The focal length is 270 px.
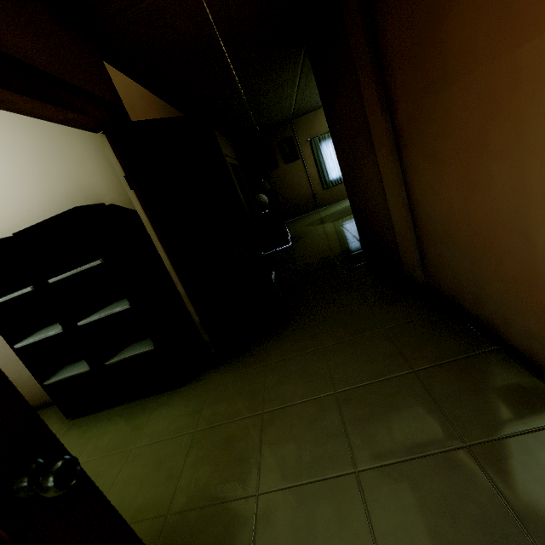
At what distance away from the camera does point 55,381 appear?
2.45m

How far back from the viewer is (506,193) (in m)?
1.18

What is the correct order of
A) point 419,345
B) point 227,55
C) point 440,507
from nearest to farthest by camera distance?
point 440,507 → point 419,345 → point 227,55

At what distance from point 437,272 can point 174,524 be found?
2282 mm

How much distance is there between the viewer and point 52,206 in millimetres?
2312

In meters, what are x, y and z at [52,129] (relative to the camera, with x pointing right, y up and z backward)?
(-1.71, 1.12, -2.12)

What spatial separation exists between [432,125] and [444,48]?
362mm

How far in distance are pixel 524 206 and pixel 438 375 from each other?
1.00 metres

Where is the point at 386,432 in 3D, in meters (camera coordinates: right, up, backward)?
(0.58, -0.82, -1.40)

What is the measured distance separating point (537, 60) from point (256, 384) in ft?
7.23

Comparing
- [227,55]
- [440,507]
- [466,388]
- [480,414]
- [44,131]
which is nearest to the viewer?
[440,507]

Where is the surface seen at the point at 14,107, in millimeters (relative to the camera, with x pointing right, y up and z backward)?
(-1263, 805, -1332)

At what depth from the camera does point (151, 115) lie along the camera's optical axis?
16.8ft

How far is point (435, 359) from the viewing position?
1.70m

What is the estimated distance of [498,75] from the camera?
1025 millimetres

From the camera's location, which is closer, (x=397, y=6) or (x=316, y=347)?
(x=397, y=6)

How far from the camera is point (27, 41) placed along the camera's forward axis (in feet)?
4.52

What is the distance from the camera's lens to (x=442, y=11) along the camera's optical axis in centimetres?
118

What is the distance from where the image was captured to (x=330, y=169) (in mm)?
8641

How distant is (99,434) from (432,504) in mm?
2408

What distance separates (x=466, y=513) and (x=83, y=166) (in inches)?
121

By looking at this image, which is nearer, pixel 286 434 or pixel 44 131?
pixel 286 434

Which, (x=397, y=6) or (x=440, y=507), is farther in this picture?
(x=397, y=6)
